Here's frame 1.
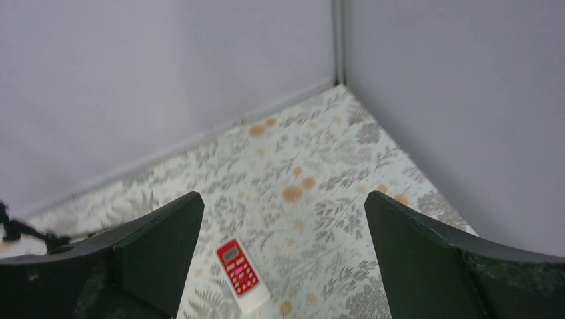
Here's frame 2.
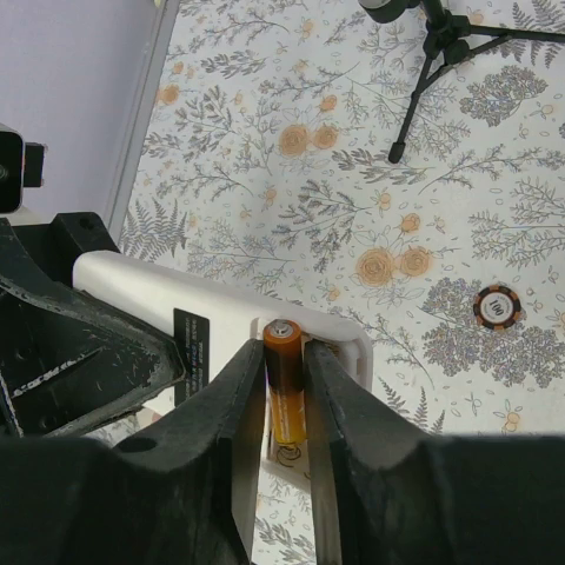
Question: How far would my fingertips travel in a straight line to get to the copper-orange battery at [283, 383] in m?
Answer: 0.010 m

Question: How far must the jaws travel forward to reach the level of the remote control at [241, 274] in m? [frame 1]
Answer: 0.087 m

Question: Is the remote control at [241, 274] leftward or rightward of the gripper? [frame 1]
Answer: Left

